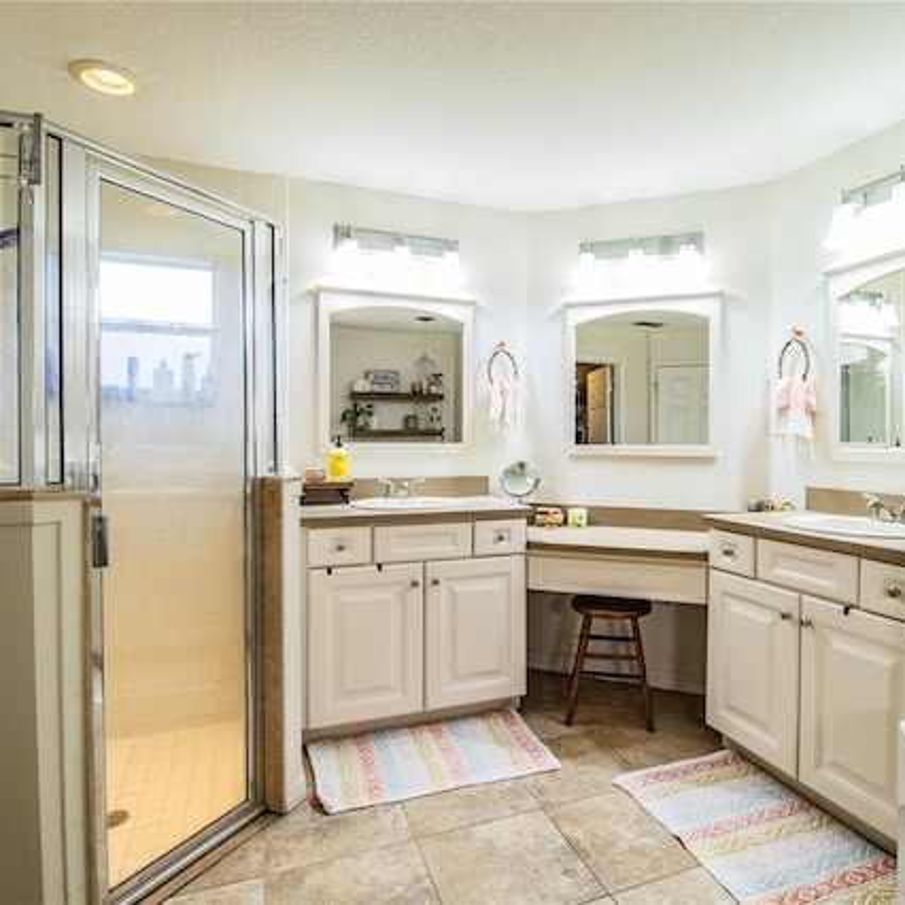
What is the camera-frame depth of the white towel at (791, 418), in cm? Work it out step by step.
Edge pixels: (810, 380), (807, 451)
Actual size across the view ≈ 29.0 cm
Apparent size = √((810 − 807)² + (451 − 380)²) = 71 px
Focal length ≈ 610 px
Distance from the camera = focal length × actual size / apparent size = 610 × 29.0 / 71 = 249.2 cm
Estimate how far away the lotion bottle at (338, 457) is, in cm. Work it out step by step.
Edge pixels: (338, 434), (338, 480)
Actual size across the view ≈ 20.2 cm
Apparent size = 480 − 434 = 46 px
Distance from the camera = focal length × actual size / apparent size = 610 × 20.2 / 46 = 267.9 cm
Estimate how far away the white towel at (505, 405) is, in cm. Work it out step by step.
Edge pixels: (503, 379), (502, 430)
Actual size across the view ≈ 24.4 cm
Apparent size = √((503 − 502)² + (430 − 379)²) = 51 px
Distance from the camera = focal length × actual size / apparent size = 610 × 24.4 / 51 = 291.8 cm
